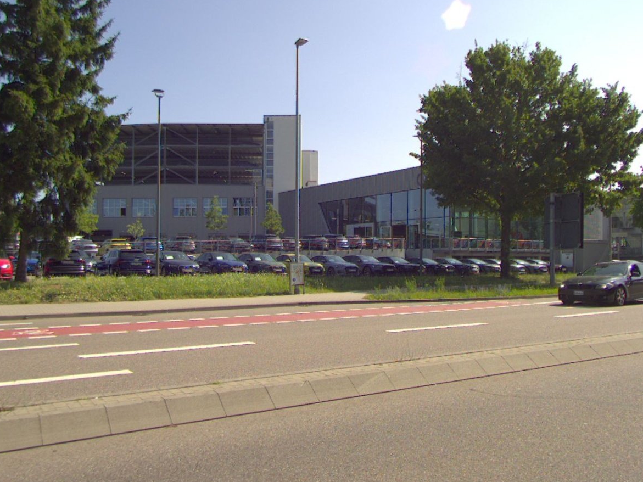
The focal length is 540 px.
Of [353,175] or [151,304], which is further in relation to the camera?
[353,175]

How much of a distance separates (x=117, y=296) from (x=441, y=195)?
27676 millimetres

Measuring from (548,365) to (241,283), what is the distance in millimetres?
15950

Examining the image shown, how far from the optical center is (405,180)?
64.8 metres

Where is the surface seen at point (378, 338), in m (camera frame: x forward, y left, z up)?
(9.48, -0.96, -1.62)

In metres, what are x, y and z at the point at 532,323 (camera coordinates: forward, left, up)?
(11.99, -4.45, -1.69)

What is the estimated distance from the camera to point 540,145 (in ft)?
96.6

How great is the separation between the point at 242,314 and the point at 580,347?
8.48m

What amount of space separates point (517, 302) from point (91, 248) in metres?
30.2

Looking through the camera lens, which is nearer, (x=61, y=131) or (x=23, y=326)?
(x=23, y=326)

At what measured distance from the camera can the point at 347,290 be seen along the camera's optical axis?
22914mm

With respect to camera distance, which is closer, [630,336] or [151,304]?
[630,336]

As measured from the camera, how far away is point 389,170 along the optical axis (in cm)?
6704

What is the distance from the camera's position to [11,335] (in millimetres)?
9529

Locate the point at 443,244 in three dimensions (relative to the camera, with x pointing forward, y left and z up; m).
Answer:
(58.02, -12.54, -0.31)

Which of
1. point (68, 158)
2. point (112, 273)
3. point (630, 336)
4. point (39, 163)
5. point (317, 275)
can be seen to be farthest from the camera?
point (317, 275)

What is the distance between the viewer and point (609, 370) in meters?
6.96

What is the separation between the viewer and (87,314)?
46.9 ft

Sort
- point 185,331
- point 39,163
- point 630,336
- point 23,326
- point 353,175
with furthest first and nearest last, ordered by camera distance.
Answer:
point 353,175
point 39,163
point 23,326
point 185,331
point 630,336

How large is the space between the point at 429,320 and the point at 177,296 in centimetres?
963

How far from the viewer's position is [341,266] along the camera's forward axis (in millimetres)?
31613

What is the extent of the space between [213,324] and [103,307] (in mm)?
5666

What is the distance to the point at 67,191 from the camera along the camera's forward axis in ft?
58.7
